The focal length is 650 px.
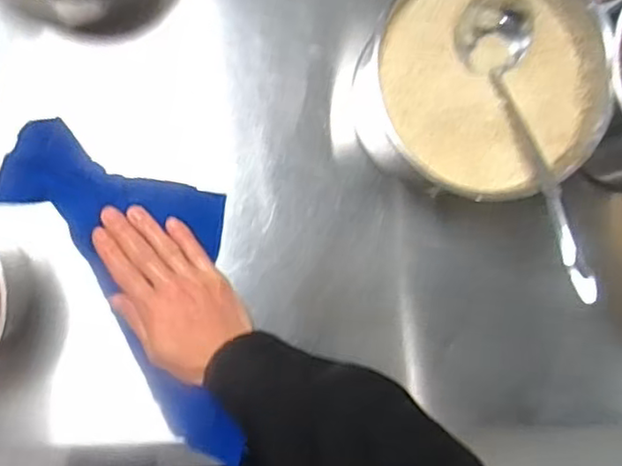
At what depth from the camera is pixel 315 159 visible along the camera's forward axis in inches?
24.02

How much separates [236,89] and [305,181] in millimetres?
111

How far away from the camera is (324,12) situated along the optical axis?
610 millimetres

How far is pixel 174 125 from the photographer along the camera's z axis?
623mm

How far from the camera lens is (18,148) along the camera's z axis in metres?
0.559

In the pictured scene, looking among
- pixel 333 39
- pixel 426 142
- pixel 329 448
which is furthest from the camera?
pixel 333 39

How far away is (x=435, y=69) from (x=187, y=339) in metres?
0.307

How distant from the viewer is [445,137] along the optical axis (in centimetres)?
54.5

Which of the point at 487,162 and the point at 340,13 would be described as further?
the point at 340,13

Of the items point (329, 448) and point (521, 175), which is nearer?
point (329, 448)

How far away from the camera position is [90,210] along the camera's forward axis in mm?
569

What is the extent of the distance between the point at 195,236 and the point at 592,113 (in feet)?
1.162

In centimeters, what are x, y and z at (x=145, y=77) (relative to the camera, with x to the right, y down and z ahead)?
(-15.9, -14.9, 61.6)

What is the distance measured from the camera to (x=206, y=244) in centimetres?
58.6

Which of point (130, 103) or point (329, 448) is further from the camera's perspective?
point (130, 103)

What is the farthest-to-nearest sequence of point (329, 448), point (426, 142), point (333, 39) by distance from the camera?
point (333, 39) > point (426, 142) > point (329, 448)

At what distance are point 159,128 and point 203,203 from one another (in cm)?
9.6

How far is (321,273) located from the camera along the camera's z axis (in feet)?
2.011

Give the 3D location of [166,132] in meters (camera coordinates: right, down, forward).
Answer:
(-0.140, -0.097, 0.624)

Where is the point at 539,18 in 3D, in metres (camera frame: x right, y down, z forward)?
(0.194, -0.183, 0.560)

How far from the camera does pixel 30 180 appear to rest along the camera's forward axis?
56.1 centimetres

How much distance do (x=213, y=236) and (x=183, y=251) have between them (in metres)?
0.032

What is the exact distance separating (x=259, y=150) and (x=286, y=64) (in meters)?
0.083
